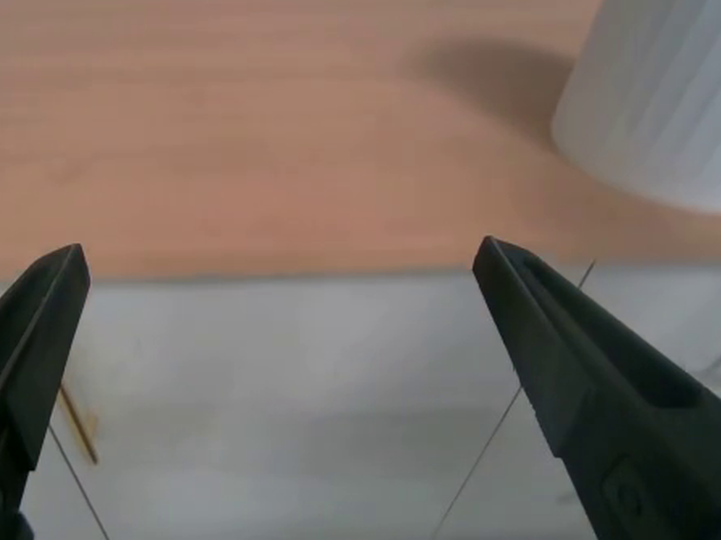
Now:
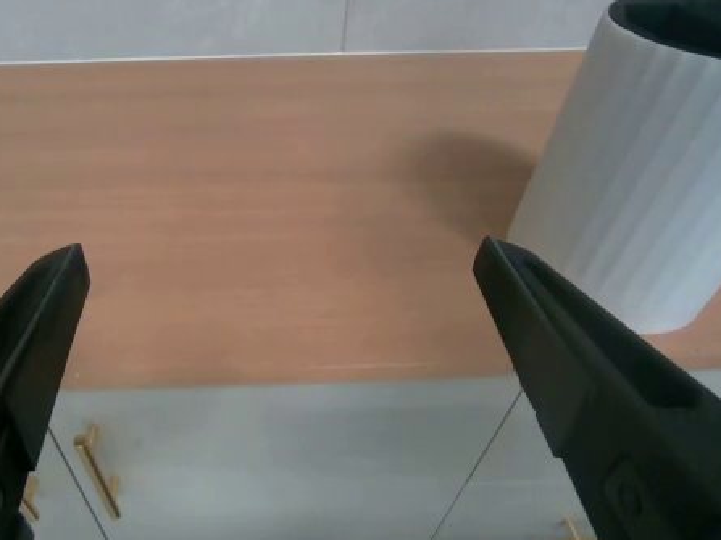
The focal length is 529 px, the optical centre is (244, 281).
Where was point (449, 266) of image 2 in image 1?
[488, 152]
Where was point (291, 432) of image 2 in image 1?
[300, 352]
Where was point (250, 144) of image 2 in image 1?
[252, 50]
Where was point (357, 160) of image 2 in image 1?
[373, 62]
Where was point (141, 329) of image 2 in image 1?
[118, 214]
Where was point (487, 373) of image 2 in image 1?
[547, 253]
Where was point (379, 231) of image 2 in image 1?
[403, 122]
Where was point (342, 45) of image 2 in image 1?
out of view
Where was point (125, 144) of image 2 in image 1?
[110, 52]
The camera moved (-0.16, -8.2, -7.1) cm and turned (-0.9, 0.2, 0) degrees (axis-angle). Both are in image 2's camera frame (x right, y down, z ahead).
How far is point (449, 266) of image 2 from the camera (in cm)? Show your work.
In image 1: (488, 152)
Lens distortion: small
Without the rotation = (488, 152) rotated by (0.9, -0.2, 0) degrees = (487, 143)
Disparity in y = 143 - 266 = -123 px
Pixels from centre = 143 - 281 = -138 px
Depth = (focal length * move down - pixels from centre * move ahead) / disparity = (529 * (-8.2) - (-138) * (-7.1)) / (-123) = (-4337.8 - 979.8) / (-123) = -5317.6 / (-123) = 43.2 cm
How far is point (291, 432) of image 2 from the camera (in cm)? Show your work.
In image 1: (300, 352)
Lens distortion: small
Without the rotation = (300, 352) rotated by (0.9, -0.2, 0) degrees = (298, 344)
Disparity in y = 344 - 432 = -88 px
Pixels from centre = 344 - 281 = 63 px
Depth = (focal length * move down - pixels from centre * move ahead) / disparity = (529 * (-8.2) - 63 * (-7.1)) / (-88) = (-4337.8 - (-447.3)) / (-88) = -3890.5 / (-88) = 44.2 cm
